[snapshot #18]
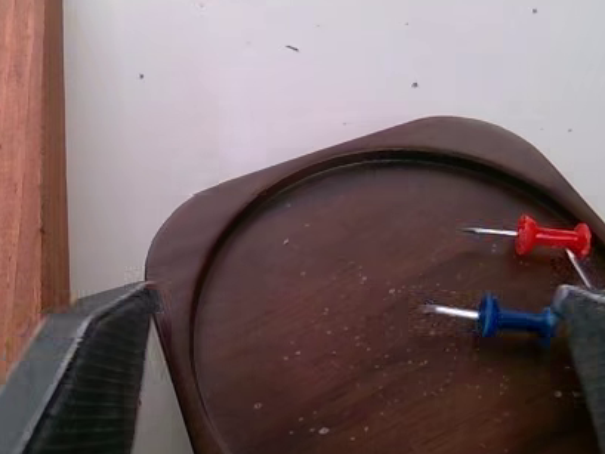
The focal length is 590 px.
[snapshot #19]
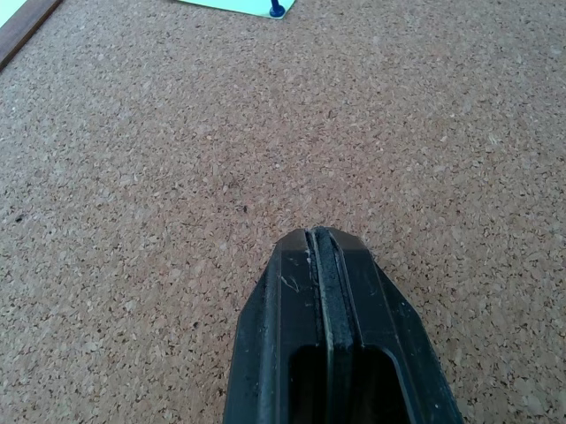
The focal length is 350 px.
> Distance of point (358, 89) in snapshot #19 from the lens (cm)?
Approx. 14.1 cm
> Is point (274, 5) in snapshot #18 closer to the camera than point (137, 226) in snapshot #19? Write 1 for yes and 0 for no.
0
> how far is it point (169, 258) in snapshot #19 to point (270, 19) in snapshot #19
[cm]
Approx. 12.6 cm
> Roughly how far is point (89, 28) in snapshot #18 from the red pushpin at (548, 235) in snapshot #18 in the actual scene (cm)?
Approx. 14.7 cm
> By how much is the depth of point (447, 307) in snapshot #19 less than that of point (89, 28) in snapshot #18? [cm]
8.5 cm
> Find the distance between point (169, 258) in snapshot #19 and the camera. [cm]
Approx. 11.1 cm
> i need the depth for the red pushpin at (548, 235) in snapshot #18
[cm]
Approx. 12.0 cm
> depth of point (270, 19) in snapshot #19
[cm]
Approx. 16.7 cm
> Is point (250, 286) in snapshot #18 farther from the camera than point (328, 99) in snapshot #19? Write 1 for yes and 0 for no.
0
